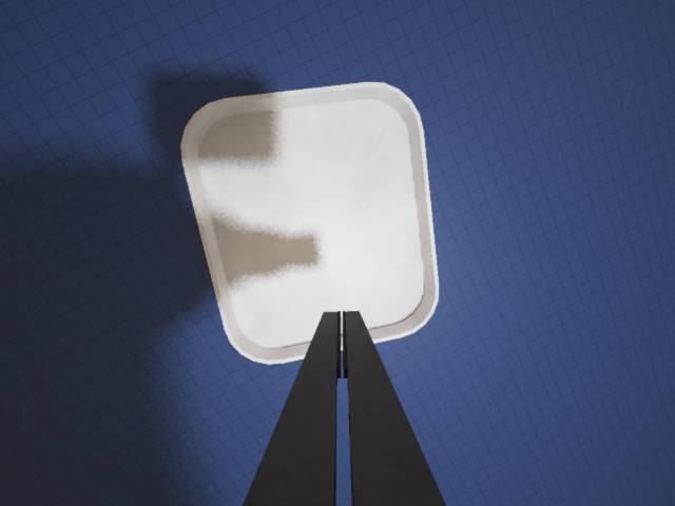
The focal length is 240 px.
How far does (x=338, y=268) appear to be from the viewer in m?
0.215

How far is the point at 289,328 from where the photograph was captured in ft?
0.714

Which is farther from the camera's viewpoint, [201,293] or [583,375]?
[583,375]

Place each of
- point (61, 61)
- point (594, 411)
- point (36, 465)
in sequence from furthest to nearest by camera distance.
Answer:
point (594, 411)
point (36, 465)
point (61, 61)

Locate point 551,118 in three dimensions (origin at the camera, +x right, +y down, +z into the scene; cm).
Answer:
(20.1, -12.7, 22.2)

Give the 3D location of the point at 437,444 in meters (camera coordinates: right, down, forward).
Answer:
(0.109, 0.209, 0.258)

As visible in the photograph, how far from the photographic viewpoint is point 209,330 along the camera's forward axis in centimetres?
21.2

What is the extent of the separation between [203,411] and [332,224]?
0.214 m

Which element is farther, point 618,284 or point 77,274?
point 618,284

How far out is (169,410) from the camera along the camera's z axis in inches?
8.59

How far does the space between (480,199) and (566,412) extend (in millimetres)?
272

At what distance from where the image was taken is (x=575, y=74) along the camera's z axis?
21.9 centimetres

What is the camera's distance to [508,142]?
221mm

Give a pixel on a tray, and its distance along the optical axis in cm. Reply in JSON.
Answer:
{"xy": [313, 213], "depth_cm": 20.6}

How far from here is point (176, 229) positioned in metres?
0.198

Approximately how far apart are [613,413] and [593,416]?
1.07 inches

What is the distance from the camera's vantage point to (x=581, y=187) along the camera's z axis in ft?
0.773

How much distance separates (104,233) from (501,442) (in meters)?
0.447
